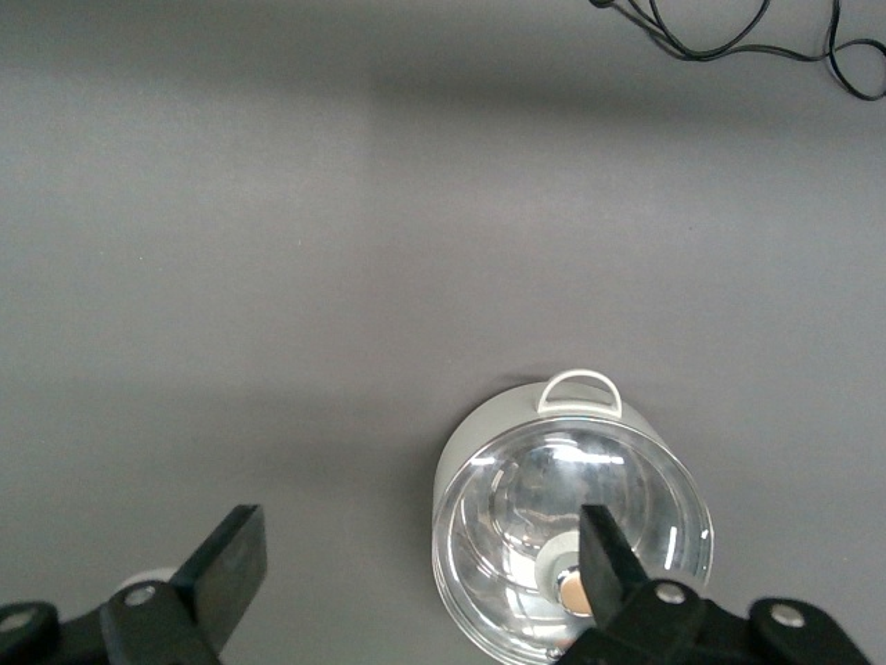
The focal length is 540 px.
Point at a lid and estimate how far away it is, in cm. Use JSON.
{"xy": [505, 518], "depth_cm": 57.1}
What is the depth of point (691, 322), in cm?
56.0
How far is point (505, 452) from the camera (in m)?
0.53
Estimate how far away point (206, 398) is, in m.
0.58
